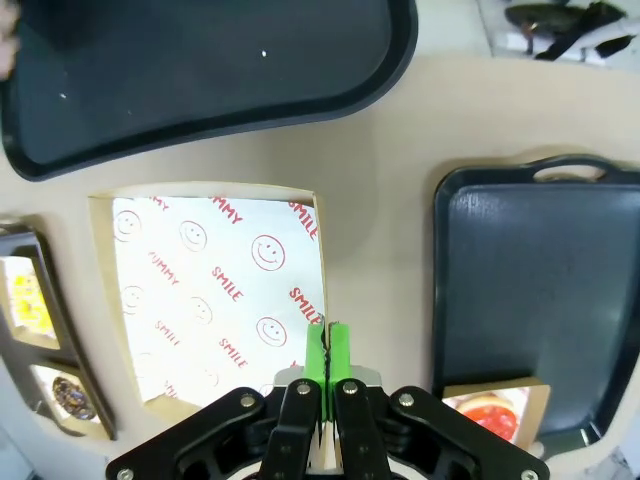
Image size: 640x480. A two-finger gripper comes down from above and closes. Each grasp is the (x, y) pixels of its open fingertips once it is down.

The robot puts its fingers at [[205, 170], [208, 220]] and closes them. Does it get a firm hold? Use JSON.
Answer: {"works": false, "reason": "slips"}

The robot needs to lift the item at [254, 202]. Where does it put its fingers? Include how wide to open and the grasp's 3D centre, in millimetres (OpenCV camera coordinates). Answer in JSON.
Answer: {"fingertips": [[256, 171], [256, 217]], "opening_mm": 44, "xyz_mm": [-65, -50, 337]}

